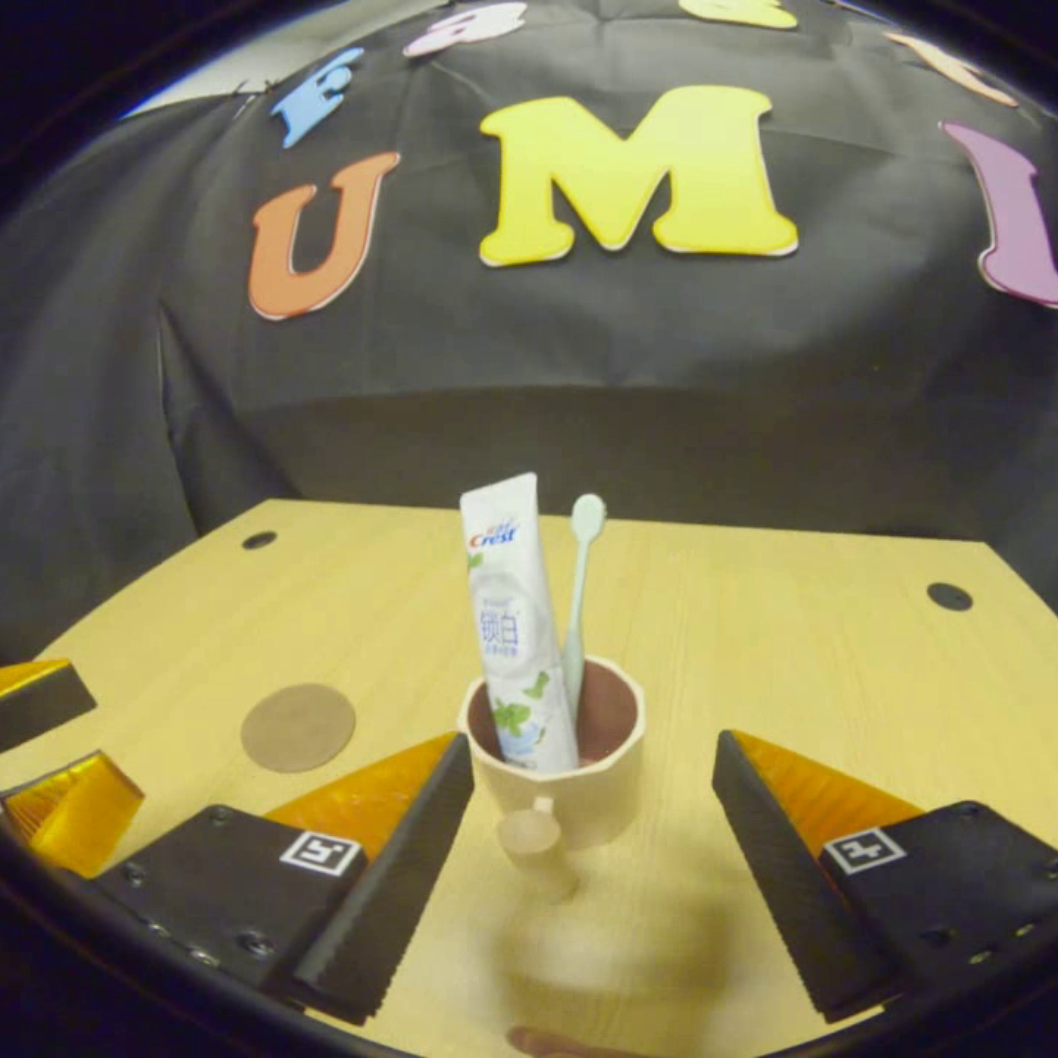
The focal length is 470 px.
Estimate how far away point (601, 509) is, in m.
0.21
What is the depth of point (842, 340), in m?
0.39
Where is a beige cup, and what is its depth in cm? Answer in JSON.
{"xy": [588, 795], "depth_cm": 15.6}
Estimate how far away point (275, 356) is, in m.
0.56
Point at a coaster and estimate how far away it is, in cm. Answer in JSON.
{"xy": [294, 732], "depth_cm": 25.8}
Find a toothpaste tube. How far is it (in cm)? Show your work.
Position in the image: (522, 666)
Edges: (478, 632), (553, 621)
Apparent span = √((553 − 478)² + (632 − 621)²) = 76 px
Real span ≈ 2.9 cm
Depth = focal length × real span / apparent span = 470 × 2.9 / 76 = 17.9 cm
